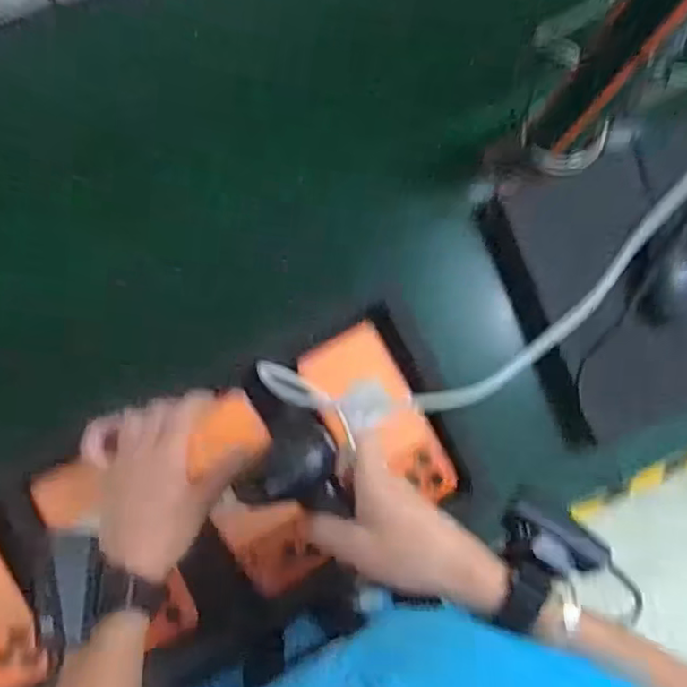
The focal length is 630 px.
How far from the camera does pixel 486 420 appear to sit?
2.222 ft

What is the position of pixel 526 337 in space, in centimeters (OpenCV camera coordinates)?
(19.7, -0.2, 66.7)

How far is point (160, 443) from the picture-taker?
47.4 centimetres

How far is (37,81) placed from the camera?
0.469 m

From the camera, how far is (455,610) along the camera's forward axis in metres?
0.369

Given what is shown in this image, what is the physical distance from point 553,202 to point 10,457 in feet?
1.837

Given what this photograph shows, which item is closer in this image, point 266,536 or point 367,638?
point 367,638

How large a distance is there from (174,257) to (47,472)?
0.679 feet

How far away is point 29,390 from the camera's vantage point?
498 millimetres

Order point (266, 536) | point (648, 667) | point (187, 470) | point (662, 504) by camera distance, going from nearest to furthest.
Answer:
point (648, 667) < point (187, 470) < point (266, 536) < point (662, 504)

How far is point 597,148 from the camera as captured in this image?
0.639 m

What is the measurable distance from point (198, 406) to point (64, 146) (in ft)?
0.700

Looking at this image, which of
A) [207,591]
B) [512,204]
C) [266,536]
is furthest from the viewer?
[512,204]

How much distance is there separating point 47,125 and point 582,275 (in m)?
0.498

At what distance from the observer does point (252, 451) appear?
1.609 feet

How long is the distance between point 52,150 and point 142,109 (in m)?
0.077

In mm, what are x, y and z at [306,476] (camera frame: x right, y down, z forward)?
(-24, 93, 425)

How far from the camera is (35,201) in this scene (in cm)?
48.5

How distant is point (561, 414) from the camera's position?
2.200 ft

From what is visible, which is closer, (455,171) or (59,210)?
(59,210)

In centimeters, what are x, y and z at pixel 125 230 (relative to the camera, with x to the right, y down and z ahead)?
(-17.5, -8.7, 53.3)

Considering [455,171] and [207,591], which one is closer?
[207,591]

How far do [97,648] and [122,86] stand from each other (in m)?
0.403
